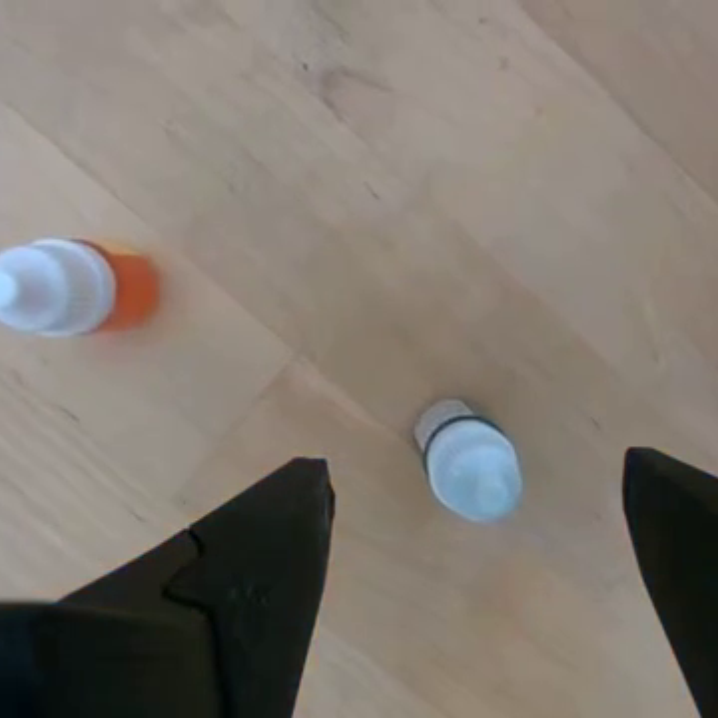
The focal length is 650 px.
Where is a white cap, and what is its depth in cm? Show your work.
Location: (48, 286)
Edge pixels: (46, 240), (46, 334)
Span in the image = 334 - 240 = 94 px
Actual span: about 1.6 cm
Distance from the camera = focal length * actual span / span in the image = 650 * 1.6 / 94 = 11.1 cm
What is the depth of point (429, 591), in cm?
16.0
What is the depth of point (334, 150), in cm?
14.7
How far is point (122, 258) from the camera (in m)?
0.133
